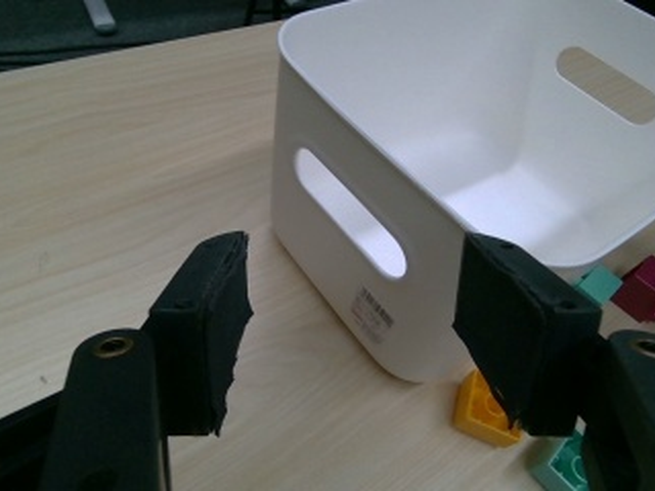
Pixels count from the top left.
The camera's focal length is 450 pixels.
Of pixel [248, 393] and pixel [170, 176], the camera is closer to pixel [248, 393].
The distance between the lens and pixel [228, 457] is 235 millimetres.
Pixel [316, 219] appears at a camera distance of 248 millimetres.
